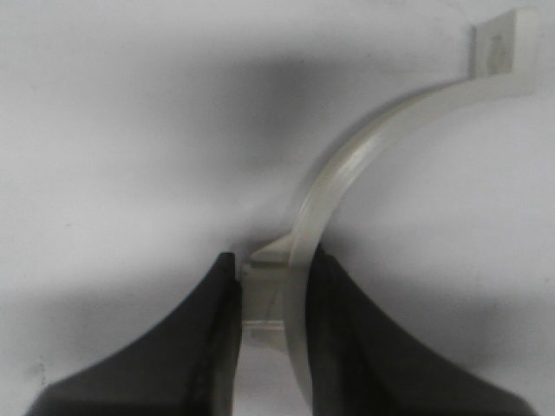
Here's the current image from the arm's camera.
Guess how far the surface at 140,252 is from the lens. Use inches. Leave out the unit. 5
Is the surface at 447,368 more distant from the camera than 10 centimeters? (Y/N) N.
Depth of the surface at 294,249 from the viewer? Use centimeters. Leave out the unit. 12
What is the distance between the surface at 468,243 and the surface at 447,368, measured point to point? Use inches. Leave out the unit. 3
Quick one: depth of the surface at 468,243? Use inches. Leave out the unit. 5
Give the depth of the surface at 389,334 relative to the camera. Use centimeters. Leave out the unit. 8
